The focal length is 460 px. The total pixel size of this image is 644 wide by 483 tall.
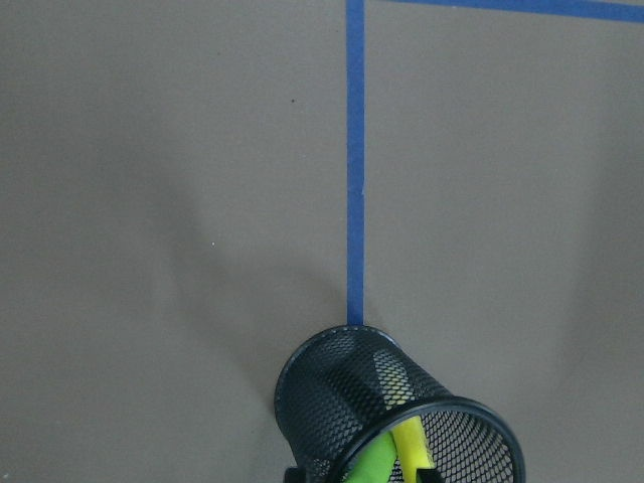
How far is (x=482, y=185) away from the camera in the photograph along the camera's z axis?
0.275m

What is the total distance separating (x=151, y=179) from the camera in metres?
0.223

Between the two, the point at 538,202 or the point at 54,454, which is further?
the point at 538,202

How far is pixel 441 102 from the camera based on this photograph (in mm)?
260

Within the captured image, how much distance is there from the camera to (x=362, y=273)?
0.262 m

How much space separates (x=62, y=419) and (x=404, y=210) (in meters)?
0.207

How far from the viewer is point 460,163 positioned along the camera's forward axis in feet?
0.883

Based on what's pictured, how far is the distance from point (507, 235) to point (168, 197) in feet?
0.653

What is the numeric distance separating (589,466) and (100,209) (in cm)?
36.9

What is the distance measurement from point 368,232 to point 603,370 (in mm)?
208

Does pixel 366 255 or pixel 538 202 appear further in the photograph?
pixel 538 202

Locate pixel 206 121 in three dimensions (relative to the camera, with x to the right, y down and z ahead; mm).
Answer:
(-56, -58, 226)

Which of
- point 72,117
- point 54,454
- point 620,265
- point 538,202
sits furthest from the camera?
point 620,265

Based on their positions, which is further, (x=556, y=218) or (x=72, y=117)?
(x=556, y=218)

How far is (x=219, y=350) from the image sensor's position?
0.246m

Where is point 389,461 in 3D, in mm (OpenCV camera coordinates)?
(27, 90, 188)

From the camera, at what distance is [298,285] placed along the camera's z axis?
0.252 metres

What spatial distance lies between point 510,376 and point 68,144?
0.288 metres

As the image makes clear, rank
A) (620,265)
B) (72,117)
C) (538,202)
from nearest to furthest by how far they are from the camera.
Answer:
1. (72,117)
2. (538,202)
3. (620,265)

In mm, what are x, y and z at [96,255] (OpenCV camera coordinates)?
(-108, 7, 221)

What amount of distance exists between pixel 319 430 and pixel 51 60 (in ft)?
0.659

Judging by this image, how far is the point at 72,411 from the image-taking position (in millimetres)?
229

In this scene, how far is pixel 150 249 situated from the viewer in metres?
0.228
